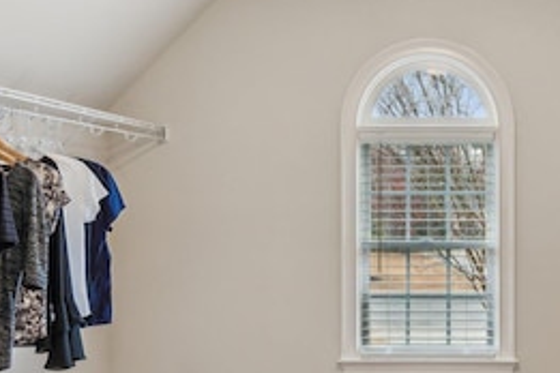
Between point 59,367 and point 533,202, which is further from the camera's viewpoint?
point 533,202

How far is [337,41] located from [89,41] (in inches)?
48.3

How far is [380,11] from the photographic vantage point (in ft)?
12.7

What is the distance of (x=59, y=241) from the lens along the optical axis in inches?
114

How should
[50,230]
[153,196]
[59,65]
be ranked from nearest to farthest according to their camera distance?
[50,230]
[59,65]
[153,196]

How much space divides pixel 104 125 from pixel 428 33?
5.55ft

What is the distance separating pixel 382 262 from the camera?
12.9 ft

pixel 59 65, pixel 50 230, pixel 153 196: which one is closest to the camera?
pixel 50 230

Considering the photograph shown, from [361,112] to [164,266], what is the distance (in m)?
1.32

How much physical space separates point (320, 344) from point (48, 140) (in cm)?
166

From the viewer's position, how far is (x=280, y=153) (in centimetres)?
397

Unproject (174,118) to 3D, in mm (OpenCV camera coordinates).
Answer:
(-531, -354, 4071)

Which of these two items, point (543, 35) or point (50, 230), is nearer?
point (50, 230)

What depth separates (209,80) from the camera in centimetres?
404

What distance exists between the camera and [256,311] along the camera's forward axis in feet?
13.1

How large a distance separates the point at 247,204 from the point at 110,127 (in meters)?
0.77

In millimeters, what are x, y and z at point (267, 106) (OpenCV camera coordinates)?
(-53, -423, 3989)

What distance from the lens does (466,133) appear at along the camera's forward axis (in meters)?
3.83

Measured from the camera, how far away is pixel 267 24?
3.99 metres

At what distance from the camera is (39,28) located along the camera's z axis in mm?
3113

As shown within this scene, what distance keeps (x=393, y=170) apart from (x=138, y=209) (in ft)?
4.47

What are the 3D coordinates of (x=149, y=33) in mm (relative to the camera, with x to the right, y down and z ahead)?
(-614, -745, 3795)

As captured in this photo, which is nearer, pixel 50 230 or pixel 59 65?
pixel 50 230
